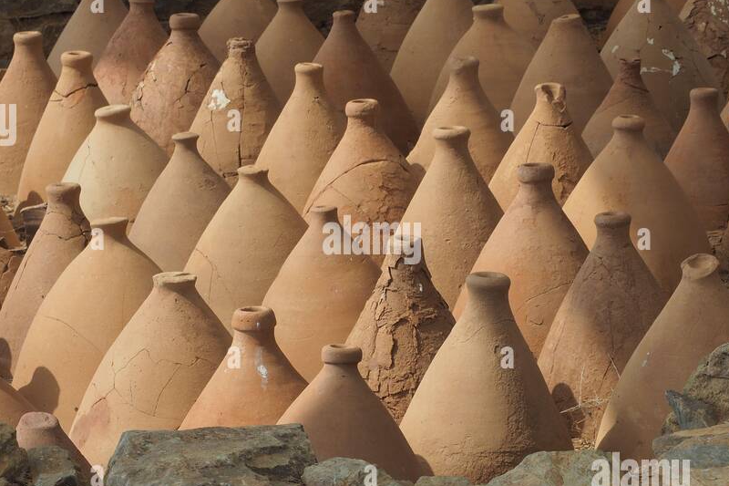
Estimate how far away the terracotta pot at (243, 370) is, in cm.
338.3
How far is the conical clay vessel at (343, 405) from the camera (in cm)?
316.4
